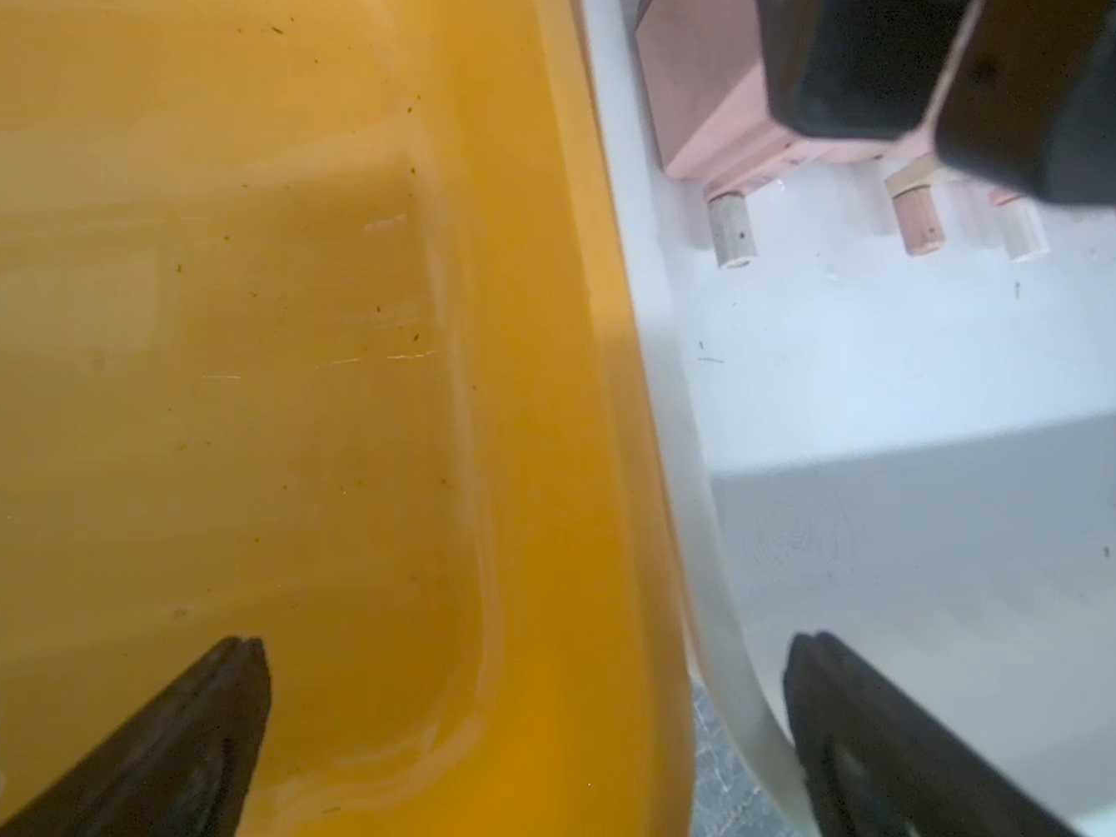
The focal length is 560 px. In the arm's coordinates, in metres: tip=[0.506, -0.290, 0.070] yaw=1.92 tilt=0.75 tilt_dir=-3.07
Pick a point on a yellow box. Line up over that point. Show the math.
Yellow box: pixel (161, 271)
Going straight down, the gripper lands at: (470, 600)
Gap right in the picture ≈ -0.082 m
Gap up in the picture ≈ 0.078 m
Picture right, in the arm's axes = (cos(yaw), sin(yaw)) = (cos(1.92), sin(1.92)) = (-0.342, 0.940)
Picture up, in the arm's axes = (-sin(yaw), cos(yaw)) = (-0.940, -0.342)
Move = gap right × picture right + gap up × picture up = -0.082 × (-0.342, 0.940) + 0.078 × (-0.940, -0.342) = (-0.045, -0.104) m
Goal = tip + move = (0.506, -0.290) + (-0.045, -0.104) = (0.461, -0.394) m
Length of the move = √((-0.045)² + (-0.104)²) = 0.113 m
Lined up to begin with (within 0.02 m)? 0.113 ≥ 0.02, so no
